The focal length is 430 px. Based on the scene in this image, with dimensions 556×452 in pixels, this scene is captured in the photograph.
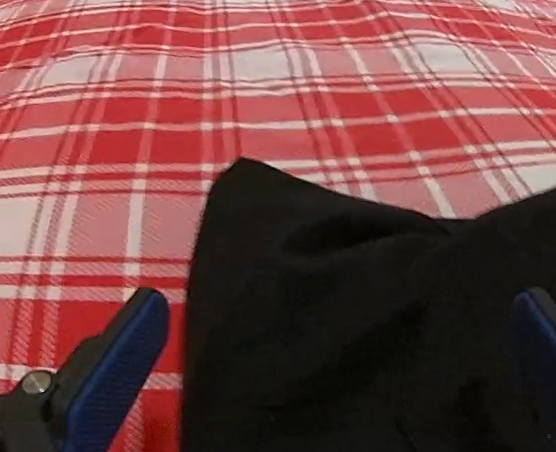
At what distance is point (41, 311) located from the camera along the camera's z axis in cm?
17.3

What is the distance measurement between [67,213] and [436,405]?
0.20m

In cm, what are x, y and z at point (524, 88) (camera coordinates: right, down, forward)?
(20.6, -11.2, 30.1)

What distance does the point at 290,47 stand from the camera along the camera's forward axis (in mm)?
336

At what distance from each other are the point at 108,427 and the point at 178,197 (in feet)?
0.51

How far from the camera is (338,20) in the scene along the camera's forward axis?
1.232 feet

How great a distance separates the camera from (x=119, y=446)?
0.14 meters

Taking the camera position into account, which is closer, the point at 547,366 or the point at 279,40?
the point at 547,366

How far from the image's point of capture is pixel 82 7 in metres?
0.39

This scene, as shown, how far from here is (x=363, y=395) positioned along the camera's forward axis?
137 mm

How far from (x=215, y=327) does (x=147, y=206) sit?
0.303ft

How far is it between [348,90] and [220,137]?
0.340 ft

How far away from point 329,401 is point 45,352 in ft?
0.39

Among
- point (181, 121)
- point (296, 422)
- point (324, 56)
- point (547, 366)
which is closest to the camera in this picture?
point (547, 366)

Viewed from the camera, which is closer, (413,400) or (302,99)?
(413,400)

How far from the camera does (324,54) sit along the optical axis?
0.33 m

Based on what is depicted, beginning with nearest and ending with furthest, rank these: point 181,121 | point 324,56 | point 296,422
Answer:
point 296,422
point 181,121
point 324,56

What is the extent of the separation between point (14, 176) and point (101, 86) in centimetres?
10.3

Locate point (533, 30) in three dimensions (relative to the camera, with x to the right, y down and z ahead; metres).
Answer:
(0.292, -0.222, 0.390)

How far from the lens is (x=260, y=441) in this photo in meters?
0.13

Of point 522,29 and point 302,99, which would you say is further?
point 522,29

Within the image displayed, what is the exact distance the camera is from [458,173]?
0.777 ft

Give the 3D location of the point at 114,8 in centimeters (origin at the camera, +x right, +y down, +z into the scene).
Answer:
(-18.1, -22.0, 38.7)
